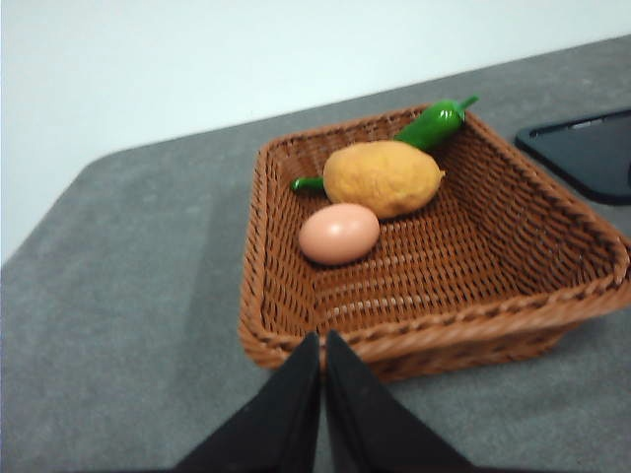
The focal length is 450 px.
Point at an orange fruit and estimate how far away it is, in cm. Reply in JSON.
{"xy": [384, 177], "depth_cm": 33.5}
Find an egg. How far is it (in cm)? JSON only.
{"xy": [338, 234], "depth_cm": 30.8}
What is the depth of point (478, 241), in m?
0.325
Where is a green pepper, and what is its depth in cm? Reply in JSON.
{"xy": [434, 121], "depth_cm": 38.0}
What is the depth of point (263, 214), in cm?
31.1
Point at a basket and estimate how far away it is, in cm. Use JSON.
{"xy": [286, 286], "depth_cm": 27.9}
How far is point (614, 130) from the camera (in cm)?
45.0
